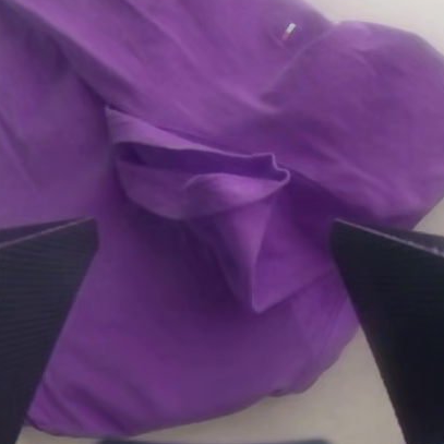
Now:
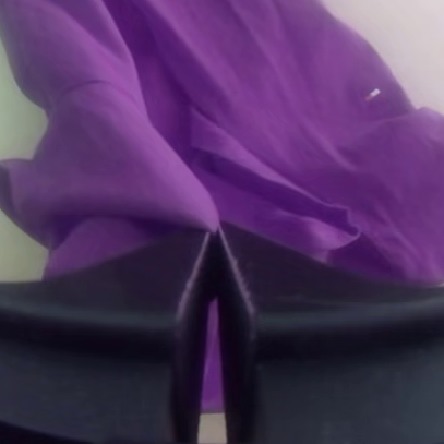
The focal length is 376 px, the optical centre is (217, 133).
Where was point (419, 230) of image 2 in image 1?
[378, 156]
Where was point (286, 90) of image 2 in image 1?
[191, 57]
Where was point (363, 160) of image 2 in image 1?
[288, 99]
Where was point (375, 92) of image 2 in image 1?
[291, 27]
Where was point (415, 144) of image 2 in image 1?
[342, 62]
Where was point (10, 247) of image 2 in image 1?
out of view
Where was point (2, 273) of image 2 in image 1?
out of view
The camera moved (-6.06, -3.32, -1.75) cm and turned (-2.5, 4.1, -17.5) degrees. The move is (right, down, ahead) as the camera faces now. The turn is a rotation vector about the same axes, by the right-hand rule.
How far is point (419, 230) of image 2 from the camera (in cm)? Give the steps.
In image 1: (378, 156)
Lens distortion: too large to triangulate
Estimated depth ≈ 19.9 cm
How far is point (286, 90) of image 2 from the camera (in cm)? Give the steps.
In image 1: (191, 57)
Lens distortion: small
With the camera's turn undone = (191, 57) rotated by (2.5, -4.1, 17.5) degrees = (191, 31)
Shift in x = 191 − 286 = -95 px
Pixels from centre = 191 − 217 = -26 px
Depth = (focal length × move right − pixels from centre × move ahead) / shift = (376 × (-6.06) − (-26) × (-1.75)) / (-95) = (-2278.56 − 45.5) / (-95) = -2324.06 / (-95) = 24.5 cm
